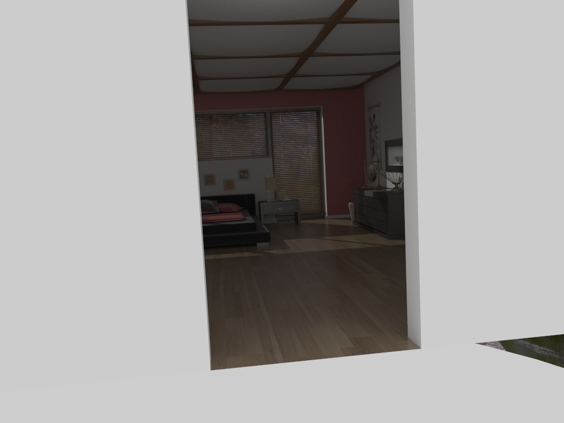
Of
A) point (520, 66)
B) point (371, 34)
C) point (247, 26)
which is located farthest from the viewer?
point (371, 34)

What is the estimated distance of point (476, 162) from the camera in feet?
9.00

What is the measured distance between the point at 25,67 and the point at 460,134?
7.53 feet

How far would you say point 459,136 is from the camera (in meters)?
2.72

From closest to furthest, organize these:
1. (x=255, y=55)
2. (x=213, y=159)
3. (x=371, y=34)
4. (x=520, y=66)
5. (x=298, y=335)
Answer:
1. (x=520, y=66)
2. (x=298, y=335)
3. (x=371, y=34)
4. (x=255, y=55)
5. (x=213, y=159)

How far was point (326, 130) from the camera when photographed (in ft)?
29.8

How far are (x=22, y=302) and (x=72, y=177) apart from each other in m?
0.69

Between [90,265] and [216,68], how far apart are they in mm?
4289

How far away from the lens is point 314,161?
930cm

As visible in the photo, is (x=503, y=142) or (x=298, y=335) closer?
(x=503, y=142)

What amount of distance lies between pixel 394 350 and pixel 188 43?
2.03 metres

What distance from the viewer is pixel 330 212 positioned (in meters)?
9.23

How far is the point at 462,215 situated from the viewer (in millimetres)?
2763

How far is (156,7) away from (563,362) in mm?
13819

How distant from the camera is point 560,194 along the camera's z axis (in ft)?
9.28

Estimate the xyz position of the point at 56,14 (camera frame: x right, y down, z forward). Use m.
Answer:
(-1.10, -0.96, 2.39)

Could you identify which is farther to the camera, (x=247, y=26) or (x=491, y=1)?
(x=247, y=26)

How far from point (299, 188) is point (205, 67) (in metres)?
3.62

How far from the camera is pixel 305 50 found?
5.66 m

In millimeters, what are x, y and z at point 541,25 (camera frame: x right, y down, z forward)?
(1443, -1035, 2720)

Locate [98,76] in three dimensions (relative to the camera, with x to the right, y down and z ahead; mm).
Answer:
(-916, -676, 2443)

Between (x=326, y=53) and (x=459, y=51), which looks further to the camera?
(x=326, y=53)

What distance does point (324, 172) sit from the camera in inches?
365
